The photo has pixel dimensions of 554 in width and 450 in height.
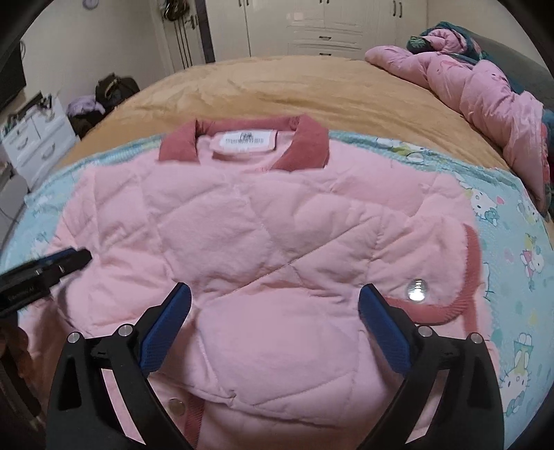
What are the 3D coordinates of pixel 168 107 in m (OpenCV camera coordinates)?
(-0.316, -0.357, 0.500)

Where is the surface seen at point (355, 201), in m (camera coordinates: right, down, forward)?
(0.054, -0.017, 0.136)

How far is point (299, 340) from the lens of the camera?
90 millimetres

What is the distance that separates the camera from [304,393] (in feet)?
0.252

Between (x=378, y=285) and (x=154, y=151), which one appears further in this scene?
(x=154, y=151)

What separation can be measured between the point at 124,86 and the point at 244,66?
142.6 centimetres

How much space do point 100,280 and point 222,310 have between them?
9.4 cm

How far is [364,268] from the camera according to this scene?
4.40 inches

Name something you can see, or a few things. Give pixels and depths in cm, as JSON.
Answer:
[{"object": "tan bed cover", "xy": [277, 90], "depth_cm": 49.7}, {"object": "silver snap", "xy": [416, 290], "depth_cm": 9.6}, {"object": "pink quilted jacket", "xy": [262, 242], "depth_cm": 12.1}]

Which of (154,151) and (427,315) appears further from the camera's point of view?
(154,151)

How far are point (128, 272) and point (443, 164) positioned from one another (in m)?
0.434

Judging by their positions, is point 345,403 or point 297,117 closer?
point 345,403

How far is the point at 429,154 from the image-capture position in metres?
0.279

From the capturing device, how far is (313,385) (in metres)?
0.078

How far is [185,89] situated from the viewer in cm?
65.0

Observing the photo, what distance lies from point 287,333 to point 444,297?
8.8cm

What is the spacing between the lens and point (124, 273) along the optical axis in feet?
0.368

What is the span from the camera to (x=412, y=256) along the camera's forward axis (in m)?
0.107
